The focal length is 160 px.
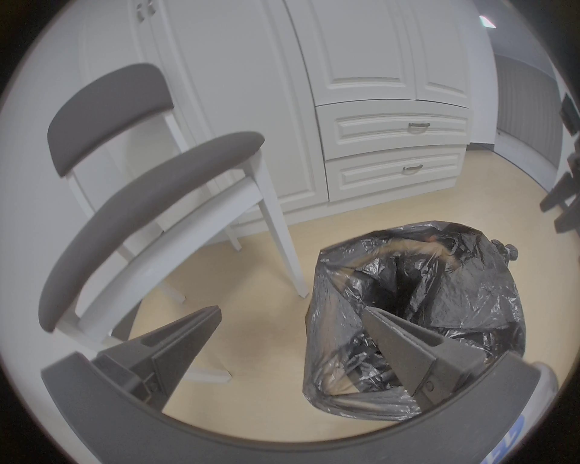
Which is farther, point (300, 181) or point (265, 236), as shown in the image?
point (265, 236)

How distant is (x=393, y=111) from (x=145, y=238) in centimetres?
129.8

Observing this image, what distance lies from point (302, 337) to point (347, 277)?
283 mm

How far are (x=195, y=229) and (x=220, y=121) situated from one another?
43.0cm

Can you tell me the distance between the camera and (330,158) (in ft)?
1.664

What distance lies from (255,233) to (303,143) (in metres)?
0.444

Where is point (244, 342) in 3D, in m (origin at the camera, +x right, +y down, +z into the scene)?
(-0.132, 0.318, 0.385)

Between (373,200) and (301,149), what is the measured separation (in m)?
0.408

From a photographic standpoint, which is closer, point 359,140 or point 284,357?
point 284,357

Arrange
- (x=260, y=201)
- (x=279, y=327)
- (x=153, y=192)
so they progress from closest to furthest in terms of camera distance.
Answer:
1. (x=153, y=192)
2. (x=260, y=201)
3. (x=279, y=327)

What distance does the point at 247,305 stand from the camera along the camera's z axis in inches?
18.63

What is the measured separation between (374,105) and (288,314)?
71.2 cm

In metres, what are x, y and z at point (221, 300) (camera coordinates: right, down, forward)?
(-0.245, 0.244, 0.506)

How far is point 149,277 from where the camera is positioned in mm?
133

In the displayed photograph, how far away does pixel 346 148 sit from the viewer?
48.5cm

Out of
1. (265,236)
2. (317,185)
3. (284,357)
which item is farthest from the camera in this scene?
(265,236)

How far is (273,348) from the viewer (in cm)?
36.0

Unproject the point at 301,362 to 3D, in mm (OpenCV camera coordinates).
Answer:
(30, 328, 322)

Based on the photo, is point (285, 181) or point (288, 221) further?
point (288, 221)

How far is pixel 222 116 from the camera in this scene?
1.287 feet

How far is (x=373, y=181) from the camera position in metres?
0.583

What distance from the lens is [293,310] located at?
0.431m

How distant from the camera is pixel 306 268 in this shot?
0.530m
